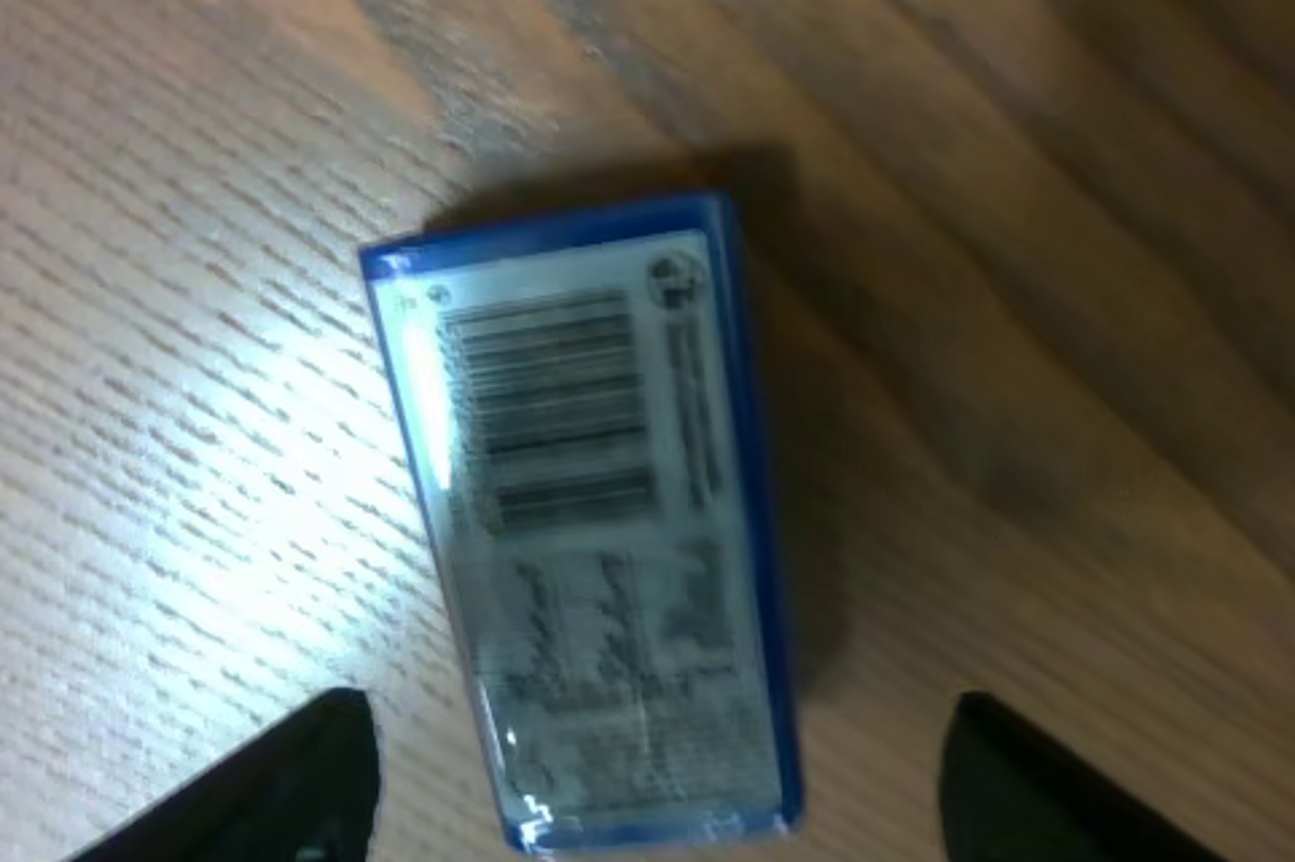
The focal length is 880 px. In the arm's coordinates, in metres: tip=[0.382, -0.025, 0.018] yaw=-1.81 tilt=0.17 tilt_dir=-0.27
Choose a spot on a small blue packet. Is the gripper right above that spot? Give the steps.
Small blue packet: pixel (565, 318)
Spot straight below the gripper: (642, 711)
Gap right in the image ≈ -0.008 m
Gap up in the image ≈ 0.044 m
Image right, in the arm's axes = (cos(yaw), sin(yaw)) = (cos(-1.81), sin(-1.81)) = (-0.237, -0.972)
Image up, in the arm's axes = (-sin(yaw), cos(yaw)) = (0.972, -0.237)
Move = gap right · image right + gap up · image up = -0.008 · (-0.237, -0.972) + 0.044 · (0.972, -0.237) = (0.045, -0.003) m
Target = tip + move = (0.382, -0.025) + (0.045, -0.003) = (0.427, -0.028) m
Length of the move = √(0.045² + (-0.003)²) = 0.045 m
Lined up (within 0.02 m)? 0.045 ≥ 0.02, so no
